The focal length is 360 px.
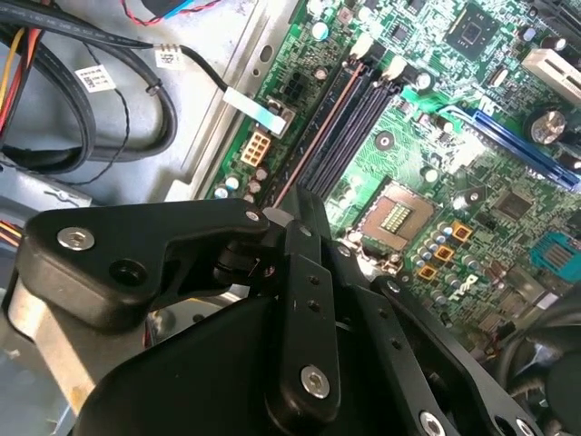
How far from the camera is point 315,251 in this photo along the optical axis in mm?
112

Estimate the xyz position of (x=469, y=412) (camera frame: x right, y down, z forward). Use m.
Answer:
(0.041, 0.045, 0.081)

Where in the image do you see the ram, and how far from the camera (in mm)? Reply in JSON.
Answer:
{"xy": [312, 136], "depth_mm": 187}

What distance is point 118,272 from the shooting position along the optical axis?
0.229ft

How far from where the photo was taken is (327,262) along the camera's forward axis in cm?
11.7

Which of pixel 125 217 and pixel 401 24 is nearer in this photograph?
pixel 125 217

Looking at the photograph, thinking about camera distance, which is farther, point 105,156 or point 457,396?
point 105,156

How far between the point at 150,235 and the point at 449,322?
0.880 feet

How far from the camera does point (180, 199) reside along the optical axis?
23.1 centimetres

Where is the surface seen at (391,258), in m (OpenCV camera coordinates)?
(0.072, 0.029, 0.253)

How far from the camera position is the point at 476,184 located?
233 millimetres

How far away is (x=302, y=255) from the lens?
0.342ft

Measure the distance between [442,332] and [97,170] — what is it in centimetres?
21.8

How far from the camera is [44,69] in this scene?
0.17m

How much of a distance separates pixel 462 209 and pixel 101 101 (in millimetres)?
239

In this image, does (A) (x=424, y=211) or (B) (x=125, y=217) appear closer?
(B) (x=125, y=217)

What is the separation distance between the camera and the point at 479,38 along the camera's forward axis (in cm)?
19.4

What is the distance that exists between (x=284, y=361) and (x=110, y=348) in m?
0.03
